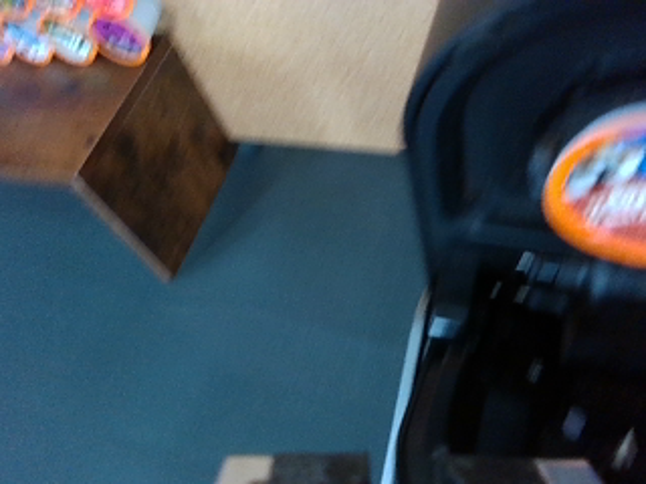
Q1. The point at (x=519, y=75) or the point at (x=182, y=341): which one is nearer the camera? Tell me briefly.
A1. Closer: the point at (x=519, y=75)

